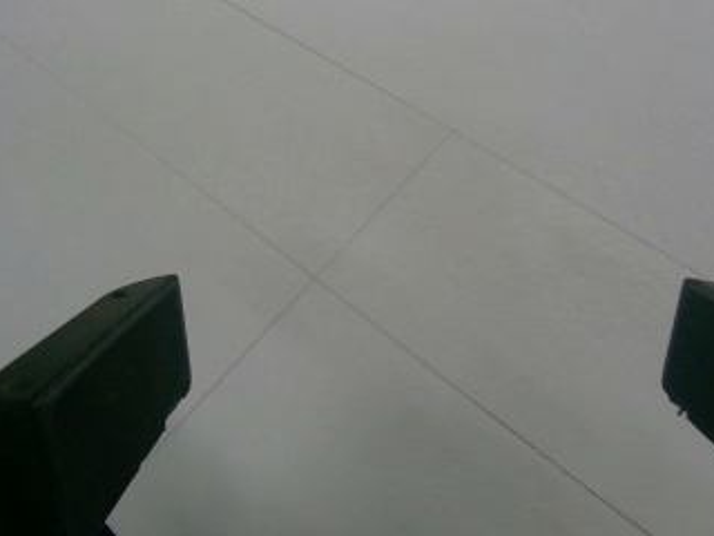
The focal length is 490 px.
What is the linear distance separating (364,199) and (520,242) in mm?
68

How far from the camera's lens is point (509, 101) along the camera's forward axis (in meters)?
0.224

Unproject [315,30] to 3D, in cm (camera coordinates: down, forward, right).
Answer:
(-12.5, 25.5, -2.1)

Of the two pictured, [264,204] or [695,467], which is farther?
[264,204]

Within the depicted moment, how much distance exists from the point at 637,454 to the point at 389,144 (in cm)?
15.6

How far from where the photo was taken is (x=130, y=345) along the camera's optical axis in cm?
7.4

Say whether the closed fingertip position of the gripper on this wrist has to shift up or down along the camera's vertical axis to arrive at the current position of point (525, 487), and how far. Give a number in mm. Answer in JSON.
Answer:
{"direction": "down", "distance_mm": 66}

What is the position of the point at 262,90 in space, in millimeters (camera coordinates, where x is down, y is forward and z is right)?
(-88, 241, -46)

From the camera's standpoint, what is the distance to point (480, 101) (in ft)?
0.739

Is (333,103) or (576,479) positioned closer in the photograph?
(576,479)

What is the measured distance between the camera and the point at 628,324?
17.6cm

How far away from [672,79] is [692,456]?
0.170 metres

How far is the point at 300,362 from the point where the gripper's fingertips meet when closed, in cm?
8.4

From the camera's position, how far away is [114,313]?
0.075 metres

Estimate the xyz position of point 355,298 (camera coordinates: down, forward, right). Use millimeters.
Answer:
(12, 191, 0)

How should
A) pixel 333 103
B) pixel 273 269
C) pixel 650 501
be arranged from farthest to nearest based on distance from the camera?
pixel 333 103, pixel 273 269, pixel 650 501

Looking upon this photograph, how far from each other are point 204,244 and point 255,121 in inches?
2.63

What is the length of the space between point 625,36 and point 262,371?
0.770 feet

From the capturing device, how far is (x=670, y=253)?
0.186 m

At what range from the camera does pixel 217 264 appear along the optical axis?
203mm

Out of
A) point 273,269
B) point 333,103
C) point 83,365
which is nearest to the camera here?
point 83,365

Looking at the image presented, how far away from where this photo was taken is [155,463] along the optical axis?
17.3 centimetres

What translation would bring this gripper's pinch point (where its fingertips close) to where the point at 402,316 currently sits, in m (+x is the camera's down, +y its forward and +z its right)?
(0.012, 0.074, 0.004)

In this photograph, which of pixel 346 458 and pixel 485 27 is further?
pixel 485 27

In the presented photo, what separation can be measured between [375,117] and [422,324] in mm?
103

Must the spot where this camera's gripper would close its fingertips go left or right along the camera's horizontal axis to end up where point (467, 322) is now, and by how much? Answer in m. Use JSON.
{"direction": "right", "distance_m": 0.028}

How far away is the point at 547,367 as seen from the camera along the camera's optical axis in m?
0.173
